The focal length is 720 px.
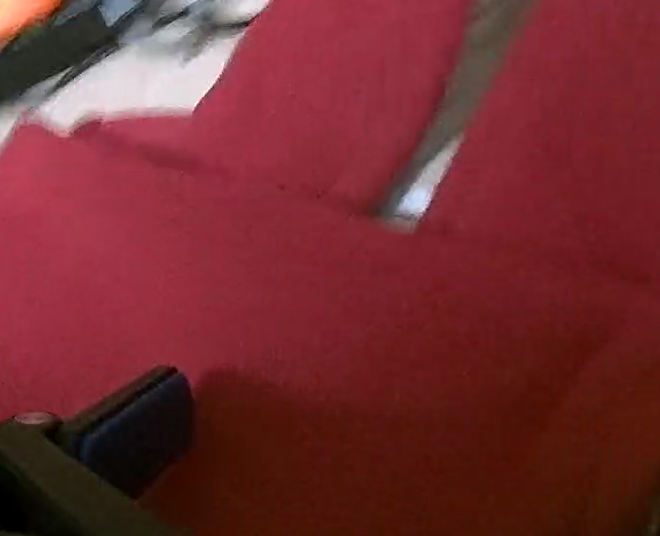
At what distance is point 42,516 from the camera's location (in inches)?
2.95

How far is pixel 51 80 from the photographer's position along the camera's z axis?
331 mm

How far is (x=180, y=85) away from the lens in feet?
0.993

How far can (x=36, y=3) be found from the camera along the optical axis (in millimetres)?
319

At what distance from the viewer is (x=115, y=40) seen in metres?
0.327

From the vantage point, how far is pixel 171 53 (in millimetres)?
318
